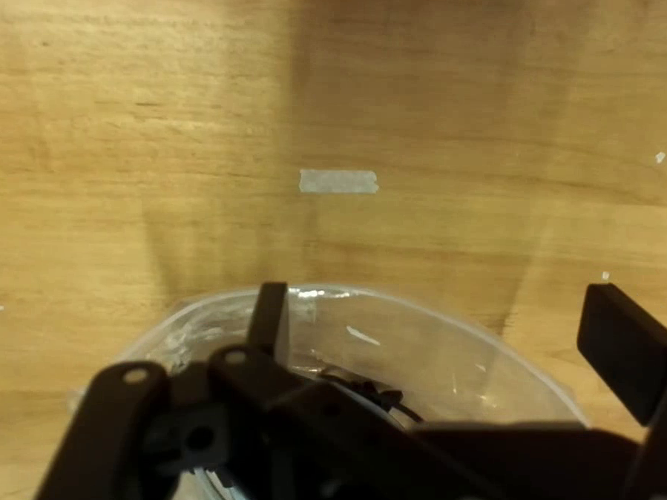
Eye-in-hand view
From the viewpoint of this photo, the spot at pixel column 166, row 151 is 277 millimetres away.
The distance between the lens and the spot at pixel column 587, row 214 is 309 millimetres.
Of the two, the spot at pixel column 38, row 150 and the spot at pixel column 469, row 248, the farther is the spot at pixel column 469, row 248.
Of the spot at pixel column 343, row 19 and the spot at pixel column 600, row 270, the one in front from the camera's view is the spot at pixel column 343, row 19.
